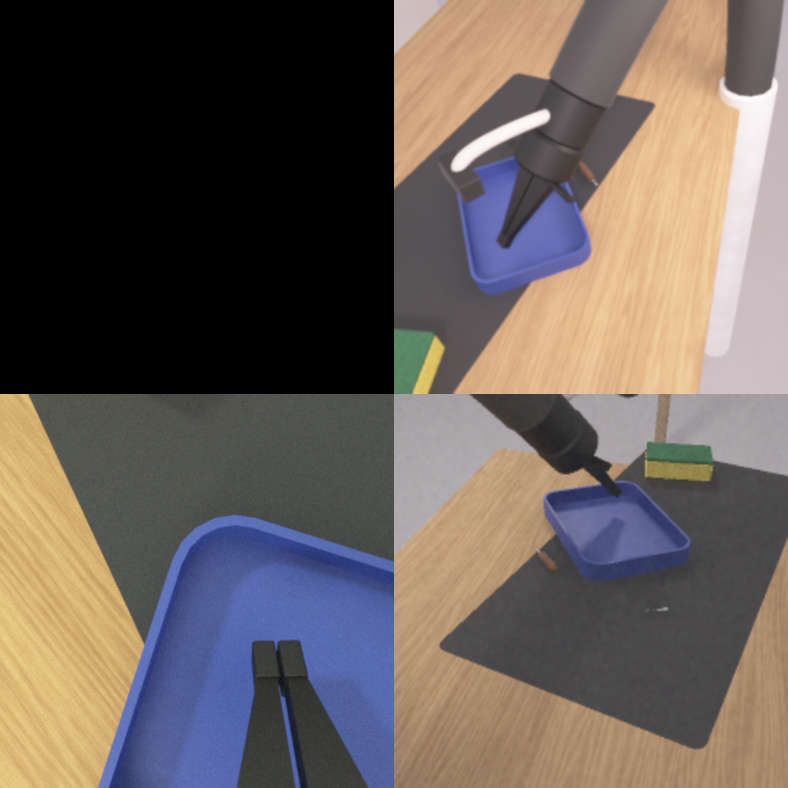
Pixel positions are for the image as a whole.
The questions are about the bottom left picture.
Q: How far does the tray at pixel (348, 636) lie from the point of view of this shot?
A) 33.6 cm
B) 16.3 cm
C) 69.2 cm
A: B)
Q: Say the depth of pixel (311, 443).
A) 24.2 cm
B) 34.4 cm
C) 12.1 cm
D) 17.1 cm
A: D)
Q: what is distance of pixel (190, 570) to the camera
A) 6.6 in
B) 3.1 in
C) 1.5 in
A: A)
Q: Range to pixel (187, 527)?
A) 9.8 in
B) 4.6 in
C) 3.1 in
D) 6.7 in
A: D)
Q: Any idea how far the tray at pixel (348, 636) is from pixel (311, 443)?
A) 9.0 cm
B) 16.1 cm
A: A)
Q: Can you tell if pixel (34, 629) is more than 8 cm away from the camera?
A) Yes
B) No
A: A)
